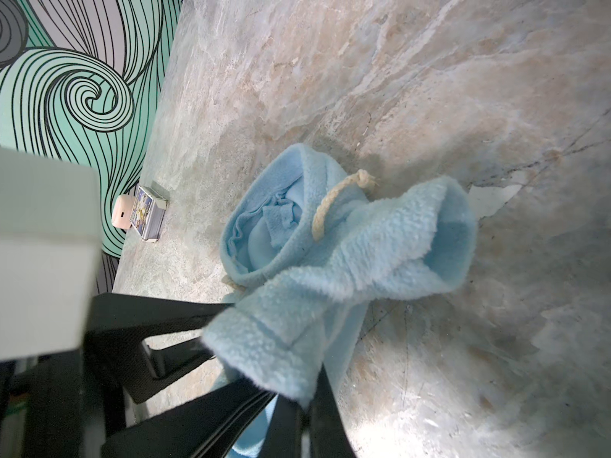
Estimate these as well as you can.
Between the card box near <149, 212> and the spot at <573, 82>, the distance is 17 inches.
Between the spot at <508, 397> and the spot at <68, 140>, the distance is 26 inches.
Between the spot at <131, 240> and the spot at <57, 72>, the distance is 11 inches.
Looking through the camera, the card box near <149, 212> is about 14 inches away.
